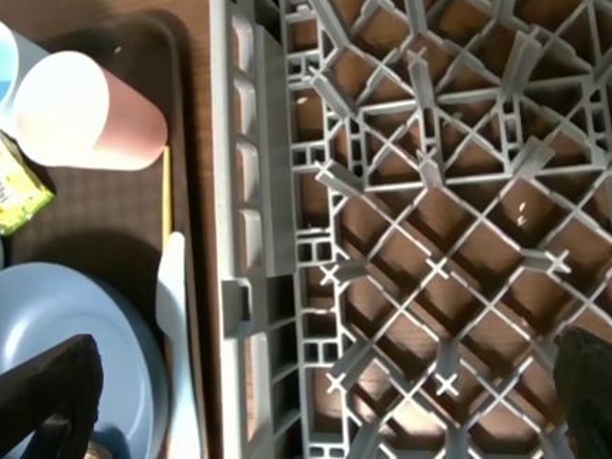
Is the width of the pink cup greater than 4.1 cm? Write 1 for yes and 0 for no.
1
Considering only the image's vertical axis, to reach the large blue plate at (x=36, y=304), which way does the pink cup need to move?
Down
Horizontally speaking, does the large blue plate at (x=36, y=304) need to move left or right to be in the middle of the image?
Right
